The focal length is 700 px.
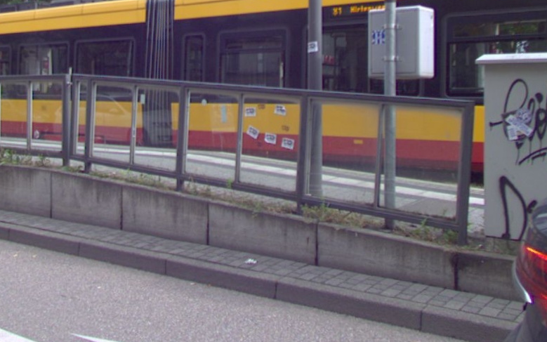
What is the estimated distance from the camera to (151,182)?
20.7ft

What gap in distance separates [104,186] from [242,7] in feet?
22.7

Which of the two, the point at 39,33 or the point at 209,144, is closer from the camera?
the point at 209,144

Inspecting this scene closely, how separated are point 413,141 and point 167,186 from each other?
5783 mm

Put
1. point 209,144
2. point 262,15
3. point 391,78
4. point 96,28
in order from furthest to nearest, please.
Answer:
point 96,28, point 209,144, point 262,15, point 391,78

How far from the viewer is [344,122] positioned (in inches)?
458

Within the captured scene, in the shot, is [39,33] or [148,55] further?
[39,33]

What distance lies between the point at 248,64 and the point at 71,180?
9090mm

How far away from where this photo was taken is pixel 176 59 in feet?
43.7

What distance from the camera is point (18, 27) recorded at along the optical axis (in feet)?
52.2

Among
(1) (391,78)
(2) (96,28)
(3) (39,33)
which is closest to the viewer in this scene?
(1) (391,78)

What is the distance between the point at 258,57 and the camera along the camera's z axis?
15.3 metres

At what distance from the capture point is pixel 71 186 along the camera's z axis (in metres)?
6.66

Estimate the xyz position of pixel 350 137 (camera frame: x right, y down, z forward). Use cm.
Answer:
(120, -52, 1165)

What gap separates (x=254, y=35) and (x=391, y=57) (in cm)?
750

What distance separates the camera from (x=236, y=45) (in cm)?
1527

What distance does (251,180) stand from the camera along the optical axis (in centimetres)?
606

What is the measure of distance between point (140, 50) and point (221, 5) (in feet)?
6.77

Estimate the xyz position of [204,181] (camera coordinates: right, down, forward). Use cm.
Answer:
(-59, 9, 601)

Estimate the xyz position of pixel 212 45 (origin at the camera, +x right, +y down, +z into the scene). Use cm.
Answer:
(-111, -225, 1284)

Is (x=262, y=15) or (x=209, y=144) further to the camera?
(x=209, y=144)

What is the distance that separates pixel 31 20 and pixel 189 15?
15.6 feet

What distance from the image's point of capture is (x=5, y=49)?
1628 cm
